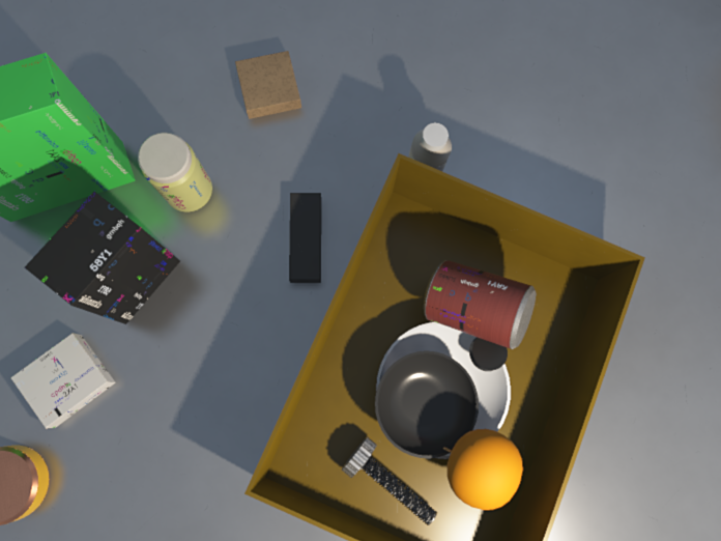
How far is the can located at column 480, row 304 away from the bottle located at column 431, row 146?
1: 0.36 m 2: 0.20 m
2
The surface at column 416, row 217 or the can located at column 480, row 304: which one is farther away from the camera?
1: the surface at column 416, row 217 2: the can located at column 480, row 304
1
How far is the bottle located at column 431, row 146 from me, looking through this camera?
1: 1.66 m 2: 0.72 m 3: 0.47 m 4: 1.09 m
2
